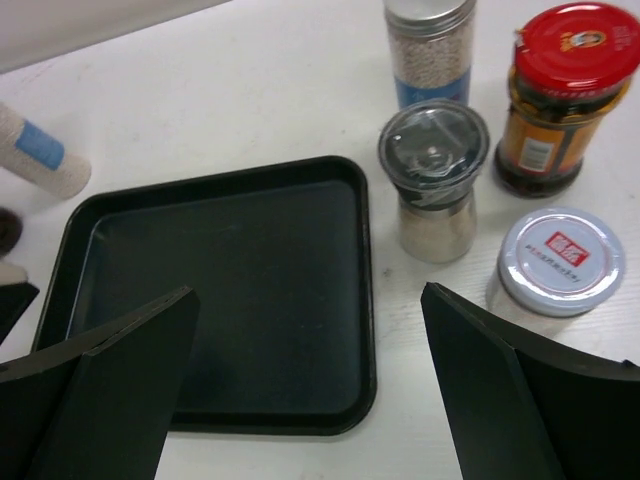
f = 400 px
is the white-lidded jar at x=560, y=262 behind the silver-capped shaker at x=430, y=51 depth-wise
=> Nope.
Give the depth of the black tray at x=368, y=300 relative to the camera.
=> 12.2 inches.
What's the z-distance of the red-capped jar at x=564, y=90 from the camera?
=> 8.4 inches.
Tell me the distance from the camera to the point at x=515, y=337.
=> 3.5 inches.
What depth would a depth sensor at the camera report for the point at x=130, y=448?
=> 3.8 inches.
